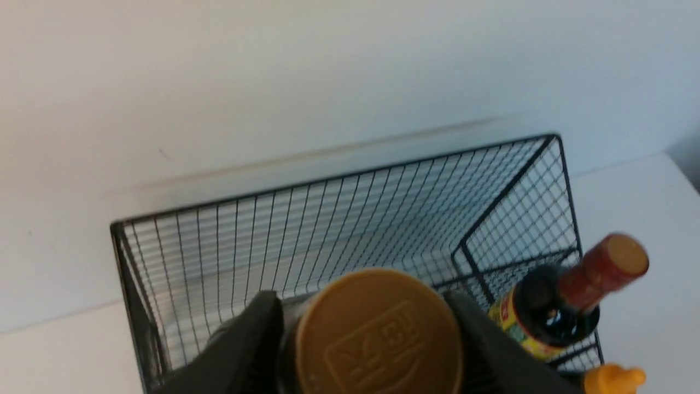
1. Give me the depth of the point at 53,142.
A) 31 cm
B) 11 cm
C) 6 cm
D) 18 cm
A) 31 cm
2. If you measured from the camera, would the point at 262,334 or the point at 59,96 be closer?
A) the point at 59,96
B) the point at 262,334
B) the point at 262,334
3. Compute the depth of the point at 326,193 in camera coordinates.
A) 47 cm
B) 66 cm
C) 34 cm
D) 24 cm
A) 47 cm
4. How far is the point at 264,206 from me, looking through this camera?
A) 45 cm
B) 31 cm
A) 45 cm
5. The point at 15,303 is how far from the camera?
A) 44 cm
B) 8 cm
C) 14 cm
D) 25 cm
A) 44 cm
